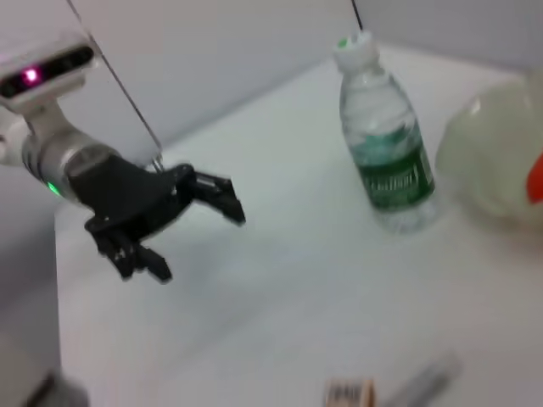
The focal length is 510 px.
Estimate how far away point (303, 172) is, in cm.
61.2
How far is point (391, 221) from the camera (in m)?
0.452
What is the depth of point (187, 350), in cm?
44.5
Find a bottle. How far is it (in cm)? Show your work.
Position in the image: (382, 131)
Opposite edges: (346, 38), (419, 228)
Size in pixels = sqrt((419 - 346)^2 + (228 - 38)^2) = 204 px
Real size: about 17.5 cm
Distance = focal length * real size / size in pixels = 510 * 17.5 / 204 = 43.8 cm
